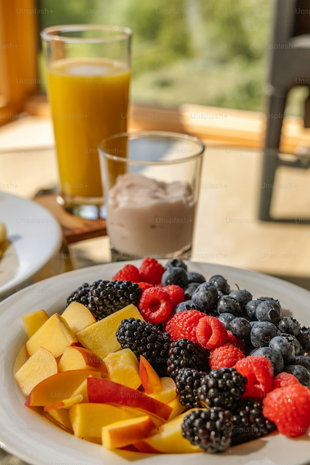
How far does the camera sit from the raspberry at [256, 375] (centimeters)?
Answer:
38.2 centimeters.
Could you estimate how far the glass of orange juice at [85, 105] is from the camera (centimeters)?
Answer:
60.2 centimeters.
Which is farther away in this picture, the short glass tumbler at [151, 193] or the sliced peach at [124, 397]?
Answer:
The short glass tumbler.
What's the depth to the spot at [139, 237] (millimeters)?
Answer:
550 millimeters.
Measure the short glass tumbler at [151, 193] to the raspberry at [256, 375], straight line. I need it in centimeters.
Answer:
20.3 centimeters.
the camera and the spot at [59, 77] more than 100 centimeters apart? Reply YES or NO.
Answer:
NO.
